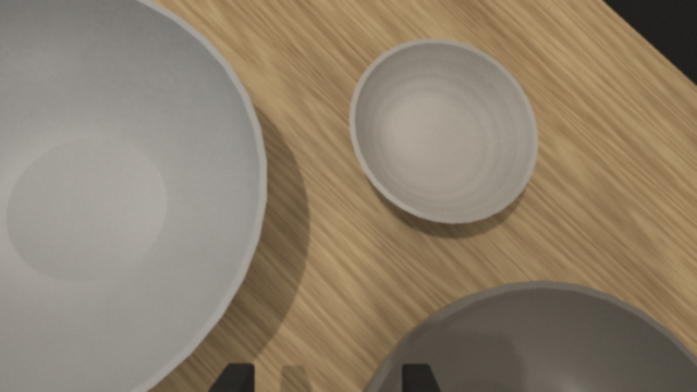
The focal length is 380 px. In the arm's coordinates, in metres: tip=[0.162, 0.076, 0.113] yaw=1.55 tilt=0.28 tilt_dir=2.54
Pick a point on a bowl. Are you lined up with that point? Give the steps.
Bowl: at (118, 193)
Where the gripper would land: (319, 357)
Gap right in the picture ≈ -0.106 m
Gap up in the picture ≈ 0.083 m
Picture right, in the arm's axes = (cos(yaw), sin(yaw)) = (cos(1.55), sin(1.55)) = (0.021, 1.000)
Picture up, in the arm's axes = (-sin(yaw), cos(yaw)) = (-1.000, 0.021)
Move = gap right * picture right + gap up * picture up = -0.106 * (0.021, 1.000) + 0.083 * (-1.000, 0.021) = (-0.085, -0.104) m
Target = tip + move = (0.162, 0.076) + (-0.085, -0.104) = (0.077, -0.028) m
Length of the move = sqrt((-0.085)^2 + (-0.104)^2) = 0.134 m
Lined up (within 0.02 m)? 0.134 >= 0.02, so no
